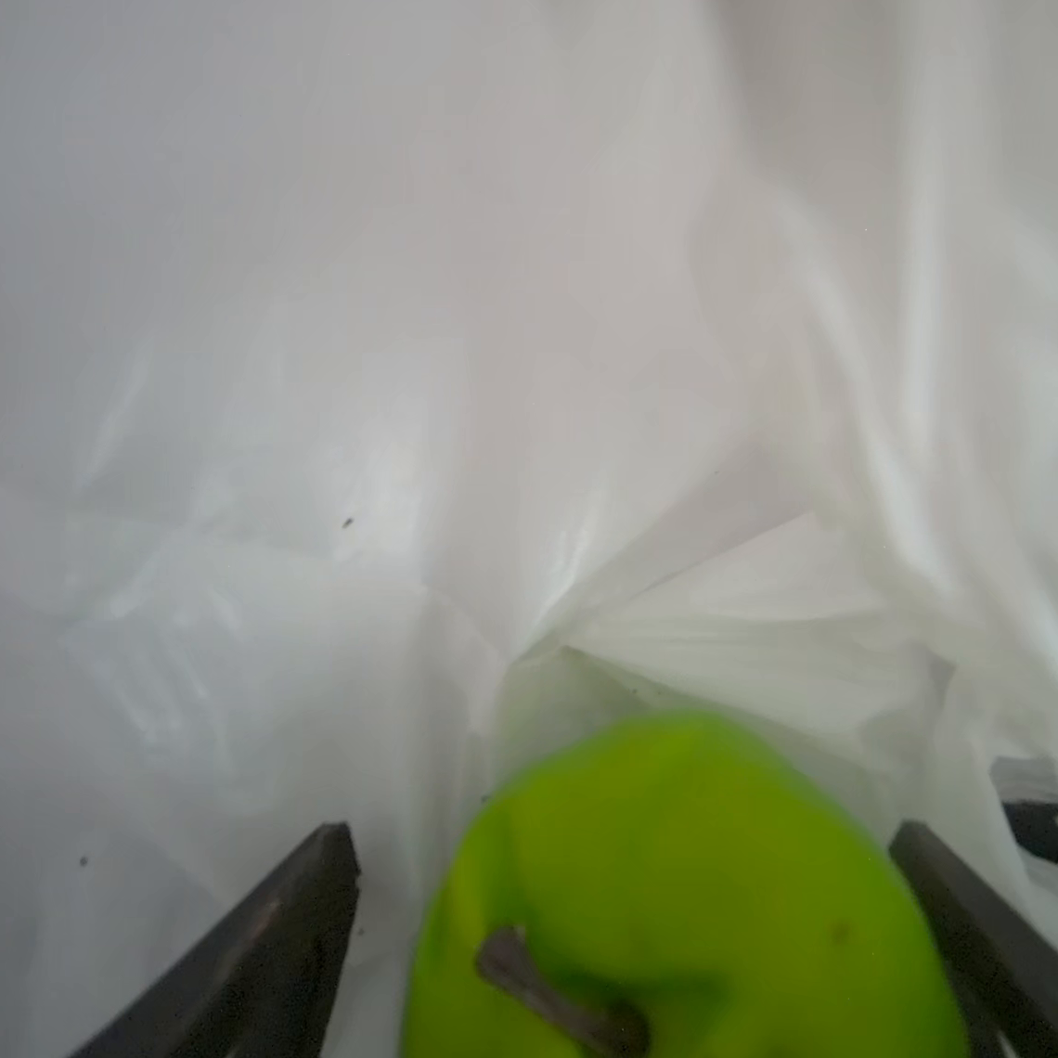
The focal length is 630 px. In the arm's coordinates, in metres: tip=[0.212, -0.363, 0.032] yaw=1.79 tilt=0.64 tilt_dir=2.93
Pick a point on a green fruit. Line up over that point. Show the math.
Green fruit: pixel (685, 931)
Spot straight below the gripper: (615, 869)
Error right in the image: about 0.001 m
Error up in the image: about 0.002 m
Image right, in the arm's axes = (cos(yaw), sin(yaw)) = (cos(1.79), sin(1.79)) = (-0.217, 0.976)
Image up, in the arm's axes = (-sin(yaw), cos(yaw)) = (-0.976, -0.217)
Move = error right * image right + error up * image up = 0.001 * (-0.217, 0.976) + 0.002 * (-0.976, -0.217) = (-0.002, 0.001) m
Goal = tip + move = (0.212, -0.363) + (-0.002, 0.001) = (0.210, -0.362) m
Distance to move = sqrt((-0.002)^2 + 0.001^2) = 0.002 m
Lined up before the move (within 0.02 m)? 0.002 < 0.02, so yes
